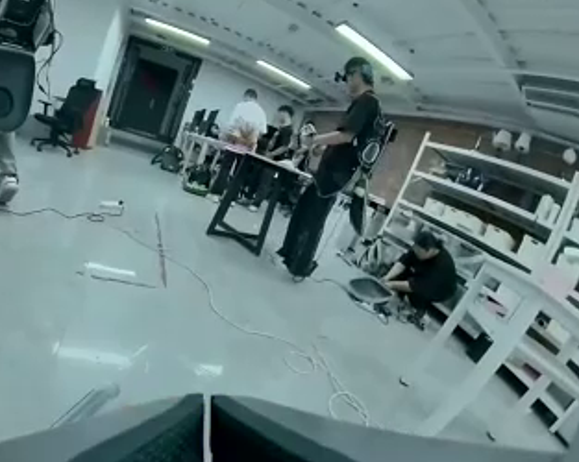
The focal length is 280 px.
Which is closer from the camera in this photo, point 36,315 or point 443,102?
point 36,315

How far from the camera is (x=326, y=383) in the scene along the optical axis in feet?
3.86

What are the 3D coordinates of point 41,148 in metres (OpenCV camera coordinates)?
(-3.219, -1.236, 2.760)

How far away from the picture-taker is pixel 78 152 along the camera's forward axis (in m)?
3.37

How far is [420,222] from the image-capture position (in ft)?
12.19

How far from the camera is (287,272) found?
2.34 metres

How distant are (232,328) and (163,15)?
5762 millimetres

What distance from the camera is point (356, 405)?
112.1 cm

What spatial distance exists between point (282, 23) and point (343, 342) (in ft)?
15.25

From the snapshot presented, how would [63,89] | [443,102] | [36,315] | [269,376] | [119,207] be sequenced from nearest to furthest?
[36,315] → [269,376] → [119,207] → [63,89] → [443,102]

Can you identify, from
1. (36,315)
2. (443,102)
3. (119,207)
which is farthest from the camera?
(443,102)

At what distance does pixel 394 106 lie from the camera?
17.272 feet

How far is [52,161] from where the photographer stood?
2.44m

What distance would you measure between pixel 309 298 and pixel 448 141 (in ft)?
12.56

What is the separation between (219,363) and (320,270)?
194.3 cm

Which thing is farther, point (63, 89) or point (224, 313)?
point (63, 89)

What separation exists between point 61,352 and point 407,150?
5.35 metres

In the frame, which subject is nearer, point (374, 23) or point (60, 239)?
point (60, 239)

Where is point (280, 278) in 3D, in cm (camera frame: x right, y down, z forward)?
(-6.3, 35.6, 213.0)

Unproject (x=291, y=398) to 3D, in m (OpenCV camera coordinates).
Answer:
(0.035, 0.634, 0.980)

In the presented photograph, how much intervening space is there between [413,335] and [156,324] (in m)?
2.13

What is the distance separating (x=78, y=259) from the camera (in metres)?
1.11

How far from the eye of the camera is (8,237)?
94.2cm
